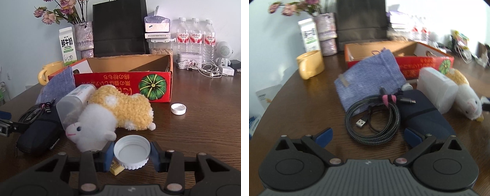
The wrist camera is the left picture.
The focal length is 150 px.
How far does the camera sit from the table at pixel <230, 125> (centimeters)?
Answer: 20.9
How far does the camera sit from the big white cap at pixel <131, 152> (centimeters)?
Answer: 13.4
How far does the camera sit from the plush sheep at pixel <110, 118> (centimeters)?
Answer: 19.4
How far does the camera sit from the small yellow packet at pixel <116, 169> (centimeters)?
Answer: 16.0
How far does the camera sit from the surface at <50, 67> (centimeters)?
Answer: 53.4
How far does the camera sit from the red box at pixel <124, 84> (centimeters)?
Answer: 31.8
